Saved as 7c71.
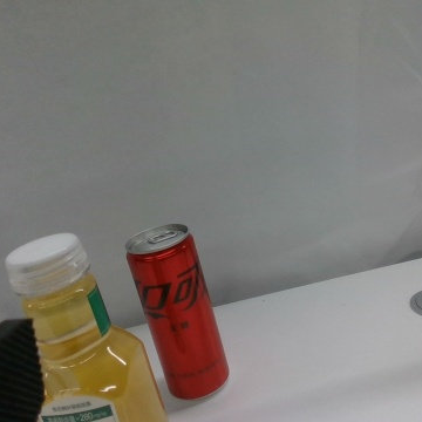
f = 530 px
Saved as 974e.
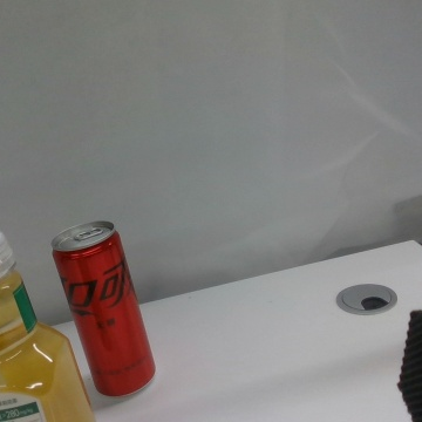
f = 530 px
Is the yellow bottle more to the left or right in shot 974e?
Left
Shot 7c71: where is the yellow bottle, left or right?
Left
